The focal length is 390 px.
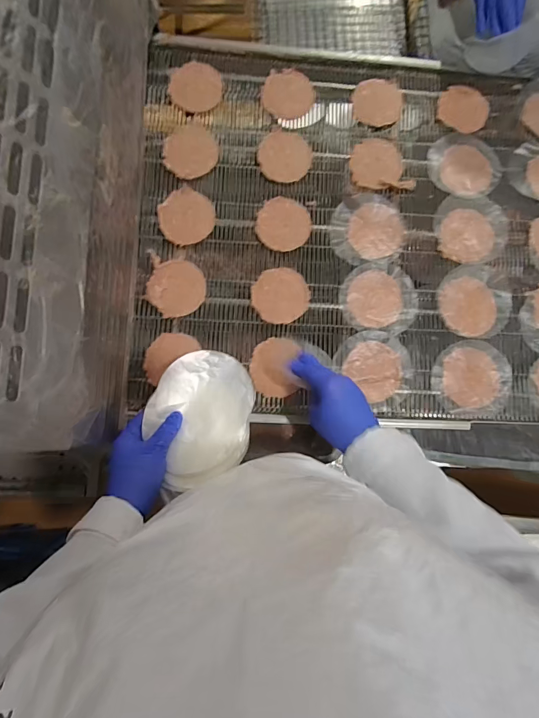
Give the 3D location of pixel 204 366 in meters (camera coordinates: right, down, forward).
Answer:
(-0.084, 0.010, 0.501)

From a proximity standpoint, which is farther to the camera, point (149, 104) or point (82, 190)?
point (149, 104)

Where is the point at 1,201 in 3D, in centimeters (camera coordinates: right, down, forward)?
(-23.0, -13.5, 33.0)

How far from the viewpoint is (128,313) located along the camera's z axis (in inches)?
20.27

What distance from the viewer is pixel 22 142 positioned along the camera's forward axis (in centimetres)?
34.8

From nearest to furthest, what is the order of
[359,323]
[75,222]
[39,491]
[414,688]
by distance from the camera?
[414,688] < [75,222] < [359,323] < [39,491]

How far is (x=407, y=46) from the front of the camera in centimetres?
105.8

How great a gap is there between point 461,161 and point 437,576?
0.682 m

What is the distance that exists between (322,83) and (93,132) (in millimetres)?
439

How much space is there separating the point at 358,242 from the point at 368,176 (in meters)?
0.115

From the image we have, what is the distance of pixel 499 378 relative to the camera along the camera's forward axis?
59.7 cm

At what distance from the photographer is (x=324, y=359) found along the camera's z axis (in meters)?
0.590

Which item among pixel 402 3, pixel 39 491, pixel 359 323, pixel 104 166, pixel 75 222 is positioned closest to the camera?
pixel 75 222

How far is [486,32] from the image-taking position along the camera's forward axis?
61.8 cm

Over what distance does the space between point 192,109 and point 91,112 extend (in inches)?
10.78

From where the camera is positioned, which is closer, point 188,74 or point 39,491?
point 188,74

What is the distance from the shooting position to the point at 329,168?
2.093 ft

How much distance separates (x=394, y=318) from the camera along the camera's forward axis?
602mm

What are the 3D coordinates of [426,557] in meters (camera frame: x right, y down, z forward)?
(0.076, 0.095, 0.185)

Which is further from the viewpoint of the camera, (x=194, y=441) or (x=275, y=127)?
(x=275, y=127)

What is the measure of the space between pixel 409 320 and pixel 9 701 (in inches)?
23.16

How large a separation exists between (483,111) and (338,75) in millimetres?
260

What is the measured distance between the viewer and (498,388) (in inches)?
23.42
